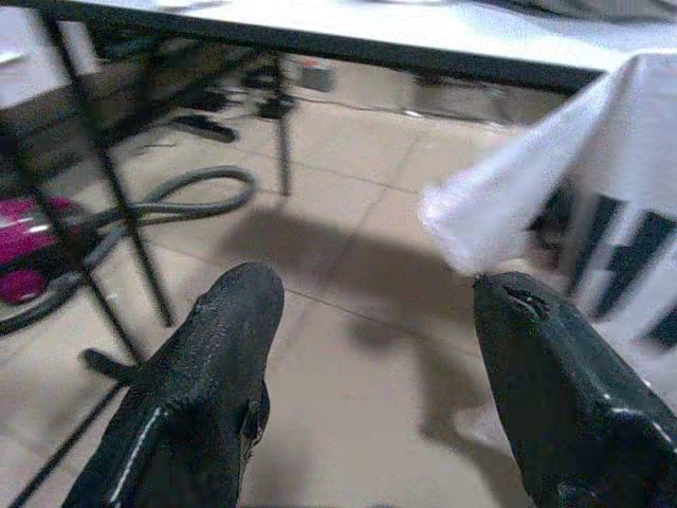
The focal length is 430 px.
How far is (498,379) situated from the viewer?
0.086 meters

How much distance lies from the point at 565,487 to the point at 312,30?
0.401 meters

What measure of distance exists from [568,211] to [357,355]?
660mm

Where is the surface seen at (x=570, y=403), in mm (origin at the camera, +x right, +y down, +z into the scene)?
(33, 22, 63)

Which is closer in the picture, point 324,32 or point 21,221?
point 324,32

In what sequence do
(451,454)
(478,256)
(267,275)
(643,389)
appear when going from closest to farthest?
1. (643,389)
2. (267,275)
3. (478,256)
4. (451,454)

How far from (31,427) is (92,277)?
1.330 feet

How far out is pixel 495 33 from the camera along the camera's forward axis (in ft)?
1.193

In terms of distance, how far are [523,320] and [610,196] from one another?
1.059 ft

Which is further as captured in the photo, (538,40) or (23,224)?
(23,224)

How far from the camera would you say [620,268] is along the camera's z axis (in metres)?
0.359

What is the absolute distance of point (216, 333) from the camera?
69 mm

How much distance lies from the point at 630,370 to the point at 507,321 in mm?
22

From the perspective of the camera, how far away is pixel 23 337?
101.8 centimetres

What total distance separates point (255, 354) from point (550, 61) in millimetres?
342

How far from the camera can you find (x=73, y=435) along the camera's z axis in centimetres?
82.7

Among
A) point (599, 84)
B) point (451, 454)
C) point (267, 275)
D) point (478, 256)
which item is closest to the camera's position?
point (267, 275)

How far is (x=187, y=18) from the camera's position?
0.428 meters

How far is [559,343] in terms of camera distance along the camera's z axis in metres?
0.067

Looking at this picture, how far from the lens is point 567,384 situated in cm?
6.3

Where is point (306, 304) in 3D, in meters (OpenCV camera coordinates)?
(-0.090, 0.118, 1.064)

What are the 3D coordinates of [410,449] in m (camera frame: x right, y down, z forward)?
(0.132, 0.372, 0.827)

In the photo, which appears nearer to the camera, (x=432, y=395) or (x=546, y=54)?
(x=546, y=54)
